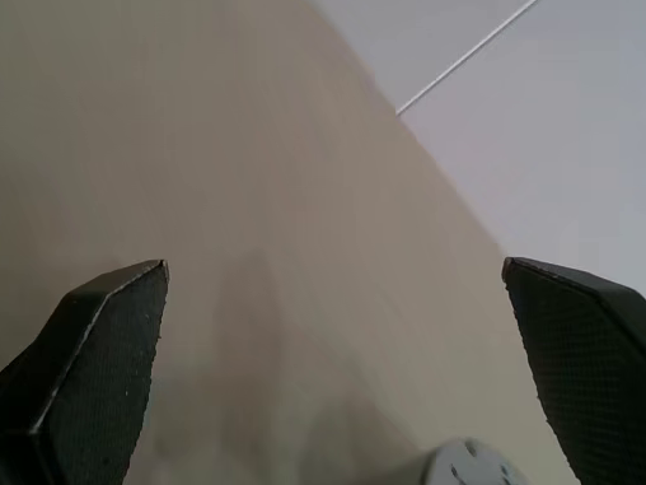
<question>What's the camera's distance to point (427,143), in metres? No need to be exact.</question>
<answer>0.60m</answer>
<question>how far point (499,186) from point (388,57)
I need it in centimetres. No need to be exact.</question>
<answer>20cm</answer>
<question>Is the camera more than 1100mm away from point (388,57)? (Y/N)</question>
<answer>N</answer>
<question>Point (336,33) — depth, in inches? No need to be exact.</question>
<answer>24in</answer>
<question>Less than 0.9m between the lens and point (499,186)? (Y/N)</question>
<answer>Y</answer>
